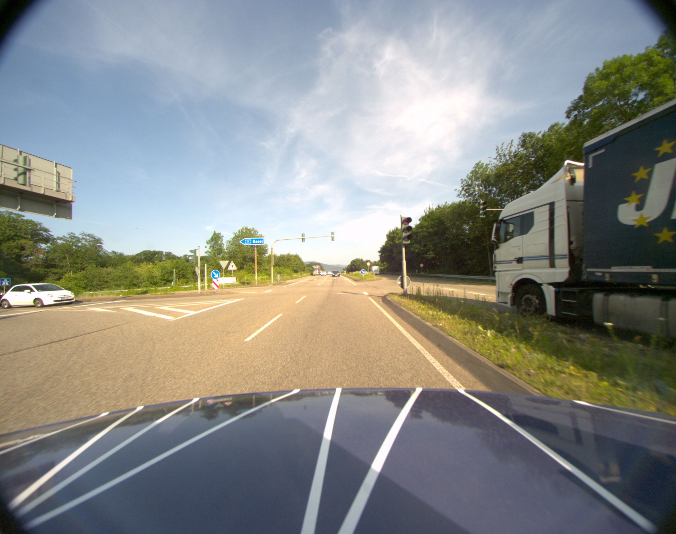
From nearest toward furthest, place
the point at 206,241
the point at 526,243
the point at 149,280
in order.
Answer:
1. the point at 526,243
2. the point at 206,241
3. the point at 149,280

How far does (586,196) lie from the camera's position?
492 cm

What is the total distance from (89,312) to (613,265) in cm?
1919

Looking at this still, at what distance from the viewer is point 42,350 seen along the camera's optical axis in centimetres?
588

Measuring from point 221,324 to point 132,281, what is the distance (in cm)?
6764

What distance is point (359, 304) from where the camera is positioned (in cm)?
1064

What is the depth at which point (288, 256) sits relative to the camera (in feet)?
256

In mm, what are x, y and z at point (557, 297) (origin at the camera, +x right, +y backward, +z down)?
(5137, -5592, 645)

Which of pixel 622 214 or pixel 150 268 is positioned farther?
pixel 150 268

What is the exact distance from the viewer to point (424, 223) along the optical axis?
4706 cm

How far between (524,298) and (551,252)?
1.46m

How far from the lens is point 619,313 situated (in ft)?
14.3

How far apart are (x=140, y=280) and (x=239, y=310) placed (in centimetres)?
6627

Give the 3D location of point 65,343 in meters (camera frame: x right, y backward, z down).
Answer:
(-7.41, -6.42, 2.00)

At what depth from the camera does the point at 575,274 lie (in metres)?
5.57

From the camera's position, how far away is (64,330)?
8121 millimetres

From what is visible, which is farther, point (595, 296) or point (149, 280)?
point (149, 280)

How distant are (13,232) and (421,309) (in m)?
128

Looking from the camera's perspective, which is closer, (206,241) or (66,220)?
(66,220)

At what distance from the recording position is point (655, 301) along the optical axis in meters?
4.37

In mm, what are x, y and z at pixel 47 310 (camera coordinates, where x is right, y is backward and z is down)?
(-16683, -13566, 2326)

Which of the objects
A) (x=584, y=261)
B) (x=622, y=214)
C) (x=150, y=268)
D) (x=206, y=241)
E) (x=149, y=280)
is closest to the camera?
(x=622, y=214)

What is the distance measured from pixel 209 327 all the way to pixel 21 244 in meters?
124
